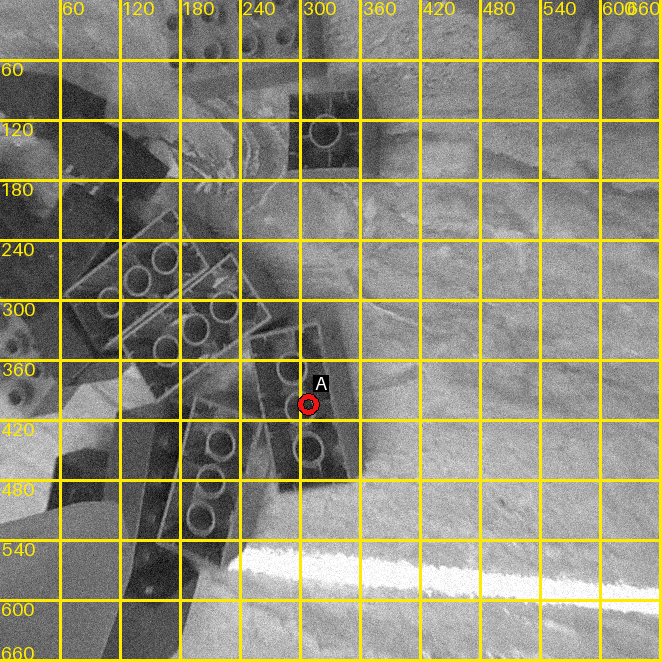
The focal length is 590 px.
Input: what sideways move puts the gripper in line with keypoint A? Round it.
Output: left: 4 centimeters
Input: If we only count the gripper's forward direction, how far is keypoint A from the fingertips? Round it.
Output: about 13 centimeters
